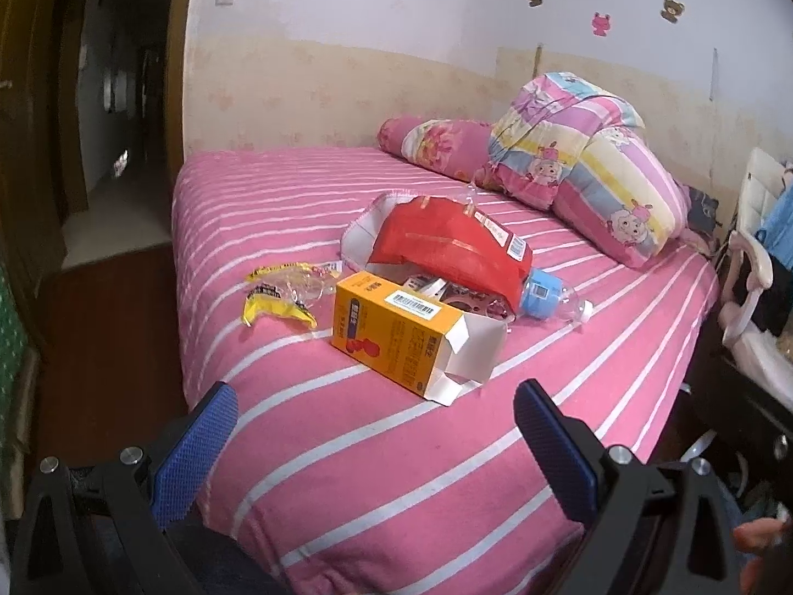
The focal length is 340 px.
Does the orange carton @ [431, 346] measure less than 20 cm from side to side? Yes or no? Yes.
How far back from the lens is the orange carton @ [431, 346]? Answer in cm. 26.9 cm.
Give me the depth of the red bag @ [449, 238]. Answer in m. 0.371 m.
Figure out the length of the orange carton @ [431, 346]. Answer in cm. 15.7 cm.
